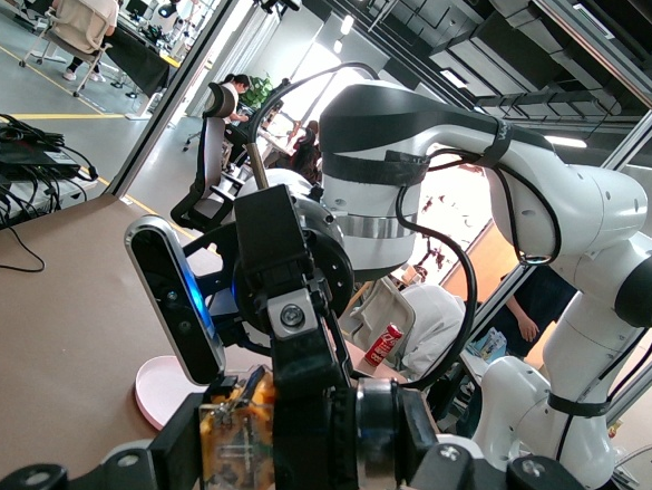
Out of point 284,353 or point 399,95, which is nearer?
point 284,353

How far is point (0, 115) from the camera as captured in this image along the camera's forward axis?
1.10 meters

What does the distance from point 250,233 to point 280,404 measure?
64 mm

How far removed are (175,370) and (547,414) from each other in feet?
2.18

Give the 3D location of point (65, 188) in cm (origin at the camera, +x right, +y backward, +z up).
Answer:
(-70.8, -117.3, 15.4)

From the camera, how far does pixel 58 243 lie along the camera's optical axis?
952 millimetres

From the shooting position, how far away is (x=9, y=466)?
20.46 inches

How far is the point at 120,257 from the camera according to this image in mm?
1067

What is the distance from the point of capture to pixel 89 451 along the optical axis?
1.953ft

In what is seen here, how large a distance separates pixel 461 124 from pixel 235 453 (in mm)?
376

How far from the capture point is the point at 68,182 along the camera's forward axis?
1201 mm

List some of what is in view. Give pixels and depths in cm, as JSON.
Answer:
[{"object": "switch", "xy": [240, 453], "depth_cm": 13.1}]

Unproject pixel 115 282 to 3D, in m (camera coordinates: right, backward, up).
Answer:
(-0.470, -0.964, -0.085)

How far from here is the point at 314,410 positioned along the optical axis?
134 mm

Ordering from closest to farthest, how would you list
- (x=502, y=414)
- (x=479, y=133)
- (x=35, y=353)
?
(x=479, y=133) < (x=35, y=353) < (x=502, y=414)

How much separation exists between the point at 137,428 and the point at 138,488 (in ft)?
2.21

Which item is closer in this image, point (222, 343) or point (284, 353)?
point (284, 353)

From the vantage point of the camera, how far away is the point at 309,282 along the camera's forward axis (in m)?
0.16
